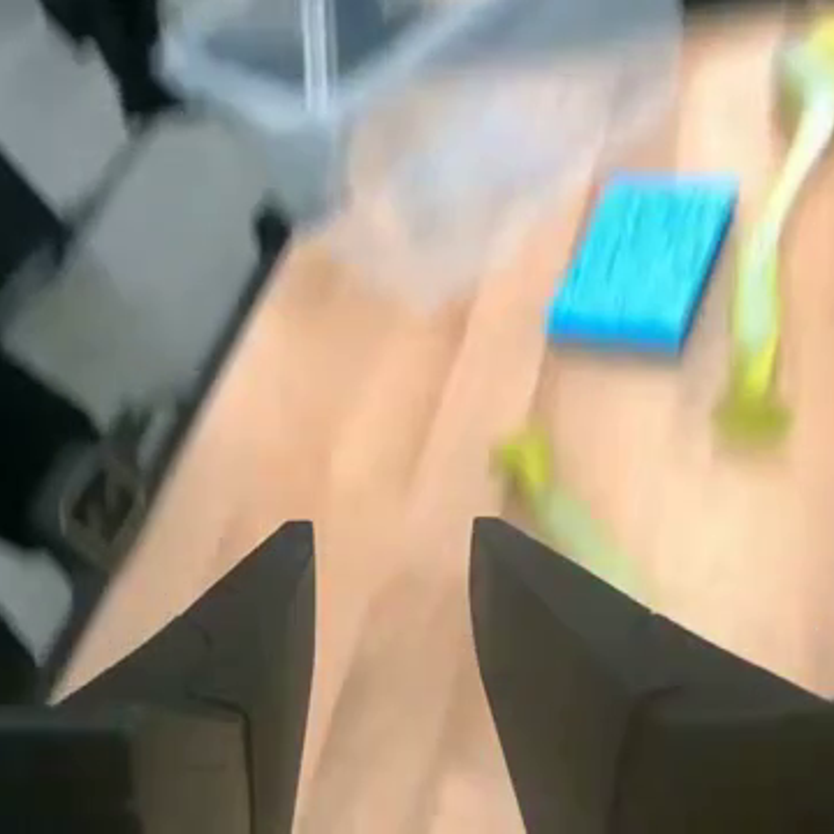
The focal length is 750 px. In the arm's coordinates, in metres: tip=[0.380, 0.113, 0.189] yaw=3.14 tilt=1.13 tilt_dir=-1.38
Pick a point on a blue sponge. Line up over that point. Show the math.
Blue sponge: at (633, 288)
Spot straight below the gripper: below the picture
Offset right in the picture ~ 0.077 m
Offset up in the picture ~ 0.228 m
Picture right, in the arm's axes = (cos(yaw), sin(yaw)) = (cos(3.14), sin(3.14)) = (-1.000, 0.002)
Picture up, in the arm's axes = (-sin(yaw), cos(yaw)) = (-0.002, -1.000)
Move = offset right * picture right + offset up * picture up = 0.077 * (-1.000, 0.002) + 0.228 * (-0.002, -1.000) = (-0.077, -0.228) m
New position = tip + move = (0.380, 0.113) + (-0.077, -0.228) = (0.303, -0.115) m
Distance to move = sqrt((-0.077)**2 + (-0.228)**2) = 0.241 m
Already lined up (within 0.02 m)? 0.241 >= 0.02, so no
